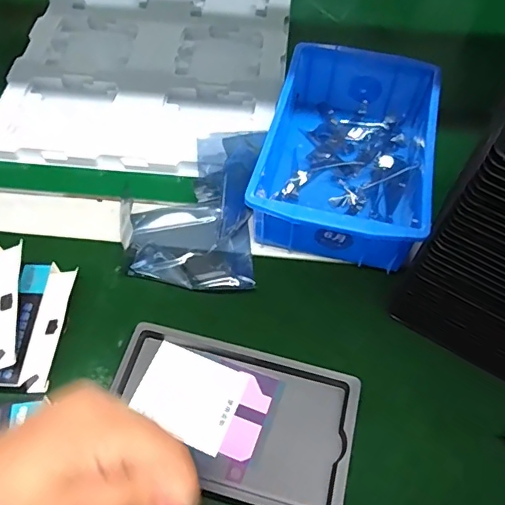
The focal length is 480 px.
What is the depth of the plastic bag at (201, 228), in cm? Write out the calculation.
Endpoints: (213, 134), (213, 290)
Real size ≈ 12.9 cm
Size in the image = 290 - 134 = 156 px
Distance from the camera = focal length × real size / size in the image = 480 × 12.9 / 156 = 39.7 cm
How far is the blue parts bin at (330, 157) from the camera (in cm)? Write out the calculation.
Endpoints: (369, 50), (325, 257)
Real size ≈ 18.0 cm
Size in the image = √((369 - 325)² + (257 - 50)²) = 212 px
Distance from the camera = focal length × real size / size in the image = 480 × 18.0 / 212 = 40.8 cm
